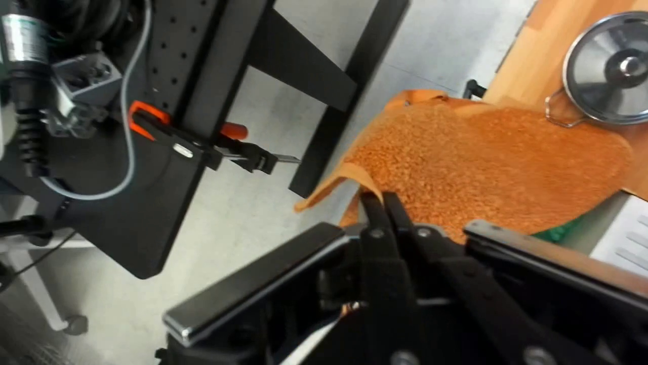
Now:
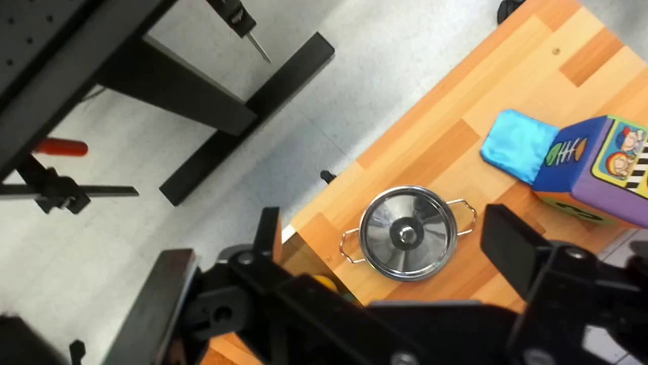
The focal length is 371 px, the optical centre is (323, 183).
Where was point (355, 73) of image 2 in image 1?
[439, 7]
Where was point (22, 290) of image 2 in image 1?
hidden
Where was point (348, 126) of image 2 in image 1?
[450, 63]
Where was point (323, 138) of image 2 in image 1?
[428, 84]
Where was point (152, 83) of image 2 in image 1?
[281, 53]
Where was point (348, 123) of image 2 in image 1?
[450, 59]
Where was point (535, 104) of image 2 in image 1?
out of view
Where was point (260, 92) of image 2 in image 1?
[351, 64]
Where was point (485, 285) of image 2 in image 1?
out of view
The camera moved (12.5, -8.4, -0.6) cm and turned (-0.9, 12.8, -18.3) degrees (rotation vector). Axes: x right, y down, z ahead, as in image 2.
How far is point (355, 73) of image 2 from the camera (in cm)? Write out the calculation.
In image 1: (439, 7)
Lens distortion: small
Without the rotation = (439, 7) rotated by (0.9, -12.8, 18.3) degrees = (401, 41)
Disparity in x = 401 - 355 = 46 px
Pixels from centre = 401 - 323 = 78 px
Depth = (focal length * move right - pixels from centre * move ahead) / disparity = (371 * 12.5 - 78 * (-0.6)) / 46 = (4637.5 - (-46.8)) / 46 = 4684.3 / 46 = 101.8 cm
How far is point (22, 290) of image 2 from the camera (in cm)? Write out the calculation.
In image 1: hidden, so can't triangulate
Depth ≈ 107.6 cm
